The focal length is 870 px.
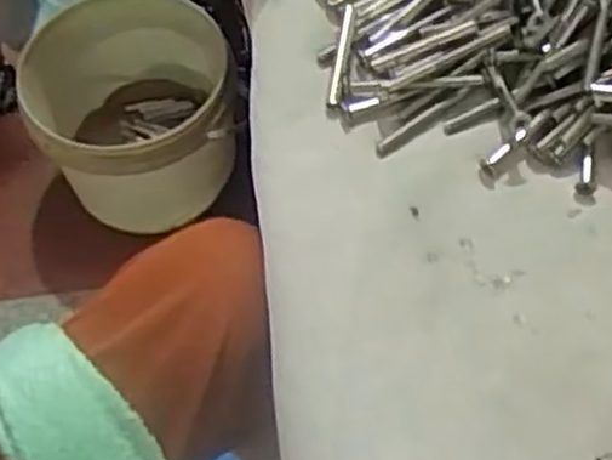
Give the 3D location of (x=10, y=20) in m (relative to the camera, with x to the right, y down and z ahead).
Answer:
(-0.365, -0.259, 1.091)

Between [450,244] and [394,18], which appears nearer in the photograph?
[450,244]

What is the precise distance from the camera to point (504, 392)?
431 millimetres

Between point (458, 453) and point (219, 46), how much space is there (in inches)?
28.59

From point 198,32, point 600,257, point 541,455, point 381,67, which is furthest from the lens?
point 198,32

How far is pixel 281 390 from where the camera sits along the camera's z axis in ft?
1.444

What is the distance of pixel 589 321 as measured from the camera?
44.4cm

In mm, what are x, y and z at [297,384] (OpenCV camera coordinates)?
(-4, 77, 439)

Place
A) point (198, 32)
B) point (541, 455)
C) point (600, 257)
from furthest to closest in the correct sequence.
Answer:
point (198, 32), point (600, 257), point (541, 455)

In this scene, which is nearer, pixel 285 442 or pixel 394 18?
pixel 285 442

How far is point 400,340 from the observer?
44.4 cm

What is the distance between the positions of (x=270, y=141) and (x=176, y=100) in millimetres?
627

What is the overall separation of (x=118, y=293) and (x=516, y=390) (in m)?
0.219

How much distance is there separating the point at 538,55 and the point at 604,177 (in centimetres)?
7.9

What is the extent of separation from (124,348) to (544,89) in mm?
277

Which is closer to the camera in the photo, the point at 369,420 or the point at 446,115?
the point at 369,420

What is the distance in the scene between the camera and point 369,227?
1.558 feet

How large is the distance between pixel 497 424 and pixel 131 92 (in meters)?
0.792

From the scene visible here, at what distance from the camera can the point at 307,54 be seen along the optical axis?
534 mm

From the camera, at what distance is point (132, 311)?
1.553 ft

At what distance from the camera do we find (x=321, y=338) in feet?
1.466

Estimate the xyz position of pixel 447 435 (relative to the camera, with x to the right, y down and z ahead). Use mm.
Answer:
(69, 100, 423)

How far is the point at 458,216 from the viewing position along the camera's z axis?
0.477 m
